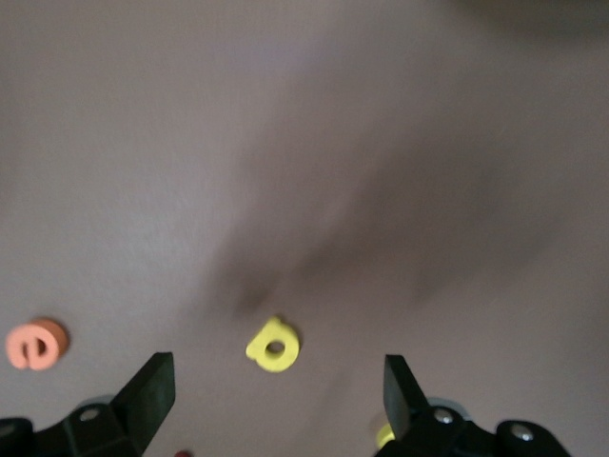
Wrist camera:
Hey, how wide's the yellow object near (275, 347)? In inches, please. 1.0 inches
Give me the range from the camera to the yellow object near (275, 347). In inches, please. 8.0 inches
